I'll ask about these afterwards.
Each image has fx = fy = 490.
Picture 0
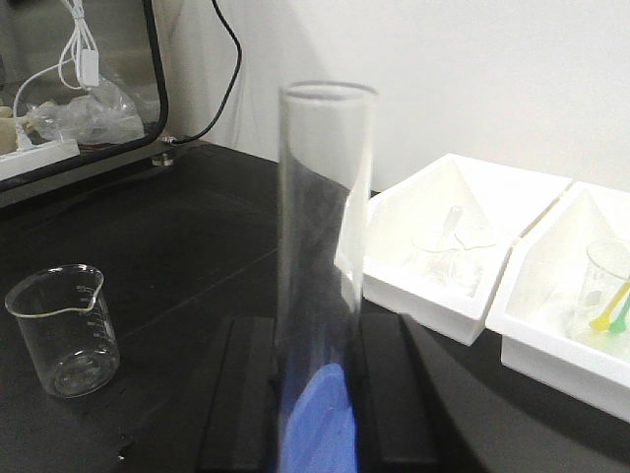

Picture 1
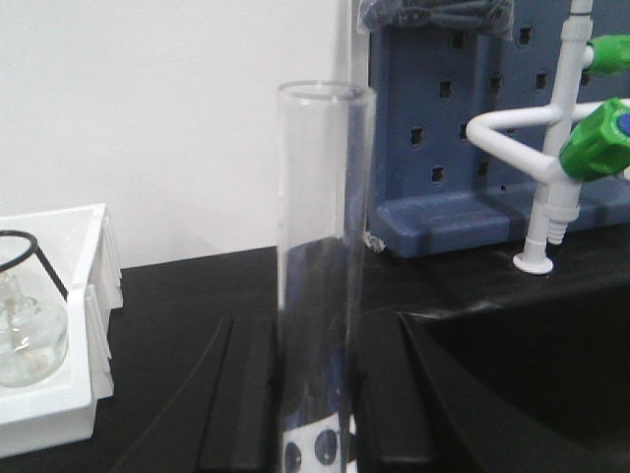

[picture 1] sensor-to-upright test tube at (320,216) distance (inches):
3.6
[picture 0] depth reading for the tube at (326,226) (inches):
3.7
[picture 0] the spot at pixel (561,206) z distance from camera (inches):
20.7
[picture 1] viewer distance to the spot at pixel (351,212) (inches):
3.7
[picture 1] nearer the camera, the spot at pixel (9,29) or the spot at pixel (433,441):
spot at pixel (433,441)
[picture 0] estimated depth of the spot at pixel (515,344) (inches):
16.8
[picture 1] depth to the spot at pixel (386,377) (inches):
3.6
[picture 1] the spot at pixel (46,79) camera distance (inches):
20.2
